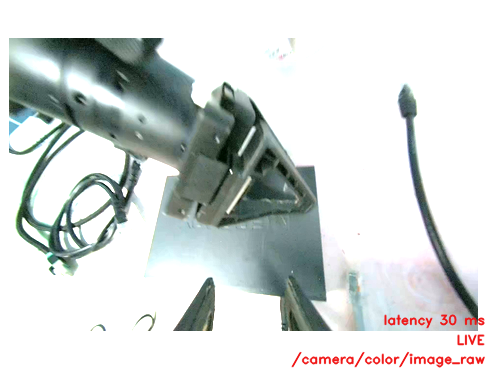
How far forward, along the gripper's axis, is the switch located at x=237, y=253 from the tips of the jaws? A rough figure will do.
The forward offset of the switch located at x=237, y=253 from the gripper's fingertips along the gripper's axis is 5 cm.
